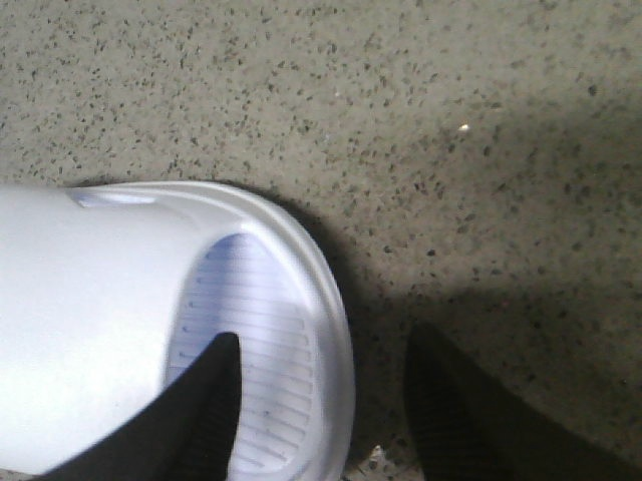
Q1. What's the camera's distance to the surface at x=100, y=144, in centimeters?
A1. 21.2 cm

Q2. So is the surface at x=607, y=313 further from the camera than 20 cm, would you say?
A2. no

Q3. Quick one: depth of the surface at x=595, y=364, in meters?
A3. 0.133 m

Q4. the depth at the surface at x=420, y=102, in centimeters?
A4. 16.3 cm

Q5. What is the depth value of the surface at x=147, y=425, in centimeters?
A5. 7.6 cm

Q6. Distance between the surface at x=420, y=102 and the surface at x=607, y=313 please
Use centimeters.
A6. 8.4 cm

